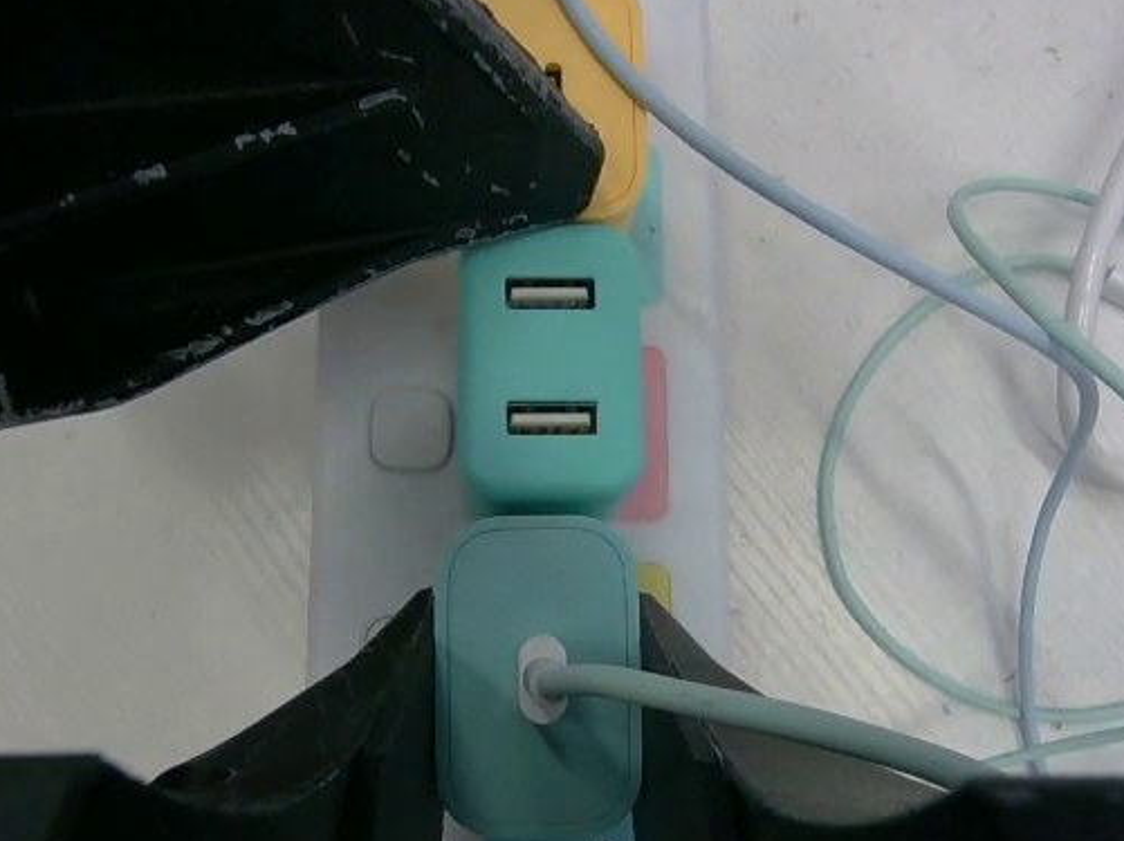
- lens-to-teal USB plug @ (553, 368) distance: 4.9 in.
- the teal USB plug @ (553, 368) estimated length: 1.6 in.
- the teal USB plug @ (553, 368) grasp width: 1.0 in.
